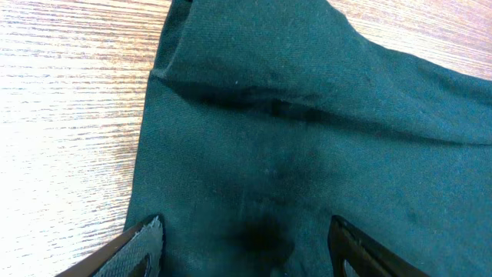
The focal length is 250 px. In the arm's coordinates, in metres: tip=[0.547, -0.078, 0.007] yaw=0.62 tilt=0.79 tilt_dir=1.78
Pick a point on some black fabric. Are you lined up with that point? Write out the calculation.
Black fabric: at (308, 131)
Spot straight below the gripper: (230, 224)
Gap right in the picture: about 0.041 m
Gap up in the picture: about 0.047 m
Picture right, in the arm's axes = (cos(yaw), sin(yaw)) = (cos(0.62), sin(0.62)) = (0.814, 0.581)
Picture up, in the arm's axes = (-sin(yaw), cos(yaw)) = (-0.581, 0.814)
Move = gap right * picture right + gap up * picture up = 0.041 * (0.814, 0.581) + 0.047 * (-0.581, 0.814) = (0.006, 0.062) m
New position = tip + move = (0.547, -0.078) + (0.006, 0.062) = (0.553, -0.016) m
Length of the move = sqrt(0.006^2 + 0.062^2) = 0.062 m
Lined up (within 0.02 m)? 0.062 >= 0.02, so no
